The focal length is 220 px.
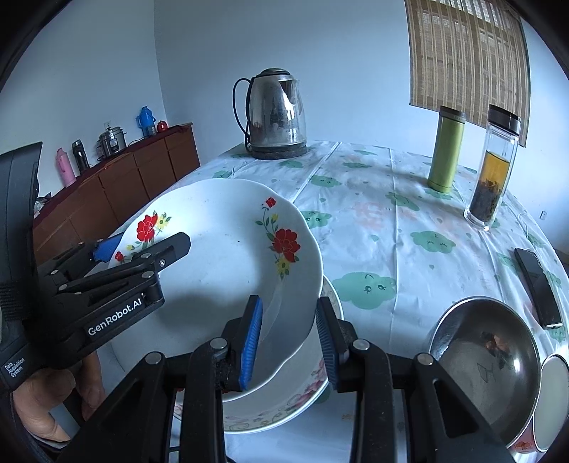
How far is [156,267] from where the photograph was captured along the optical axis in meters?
0.124

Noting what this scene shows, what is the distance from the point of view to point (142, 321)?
0.131 metres

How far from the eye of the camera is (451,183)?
363 millimetres

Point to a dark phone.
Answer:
(537,289)

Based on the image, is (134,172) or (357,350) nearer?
(357,350)

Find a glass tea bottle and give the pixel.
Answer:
[494, 167]

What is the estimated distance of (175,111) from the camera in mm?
1929

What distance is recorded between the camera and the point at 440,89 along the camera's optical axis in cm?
100.7

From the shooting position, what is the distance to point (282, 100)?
0.457m

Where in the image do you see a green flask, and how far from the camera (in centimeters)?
(446, 150), 32.4 centimeters

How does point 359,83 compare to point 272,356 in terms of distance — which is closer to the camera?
point 272,356

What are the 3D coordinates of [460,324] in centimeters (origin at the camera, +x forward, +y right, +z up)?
(12.2, 13.5, -6.2)

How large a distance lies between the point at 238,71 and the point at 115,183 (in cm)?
144.8

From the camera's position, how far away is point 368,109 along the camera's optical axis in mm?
1351

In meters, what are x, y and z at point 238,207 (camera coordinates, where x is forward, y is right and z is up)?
(0.177, -0.041, 0.031)

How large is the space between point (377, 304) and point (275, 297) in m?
0.112

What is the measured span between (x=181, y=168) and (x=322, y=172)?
2.138 meters

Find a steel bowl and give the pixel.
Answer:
(487, 360)

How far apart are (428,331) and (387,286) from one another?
0.067 m

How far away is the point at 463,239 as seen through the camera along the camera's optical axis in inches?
10.17

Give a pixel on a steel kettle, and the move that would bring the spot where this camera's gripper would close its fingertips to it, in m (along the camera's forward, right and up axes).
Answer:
(274, 114), offset (0.356, -0.033, 0.369)

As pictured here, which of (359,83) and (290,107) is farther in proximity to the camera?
(359,83)
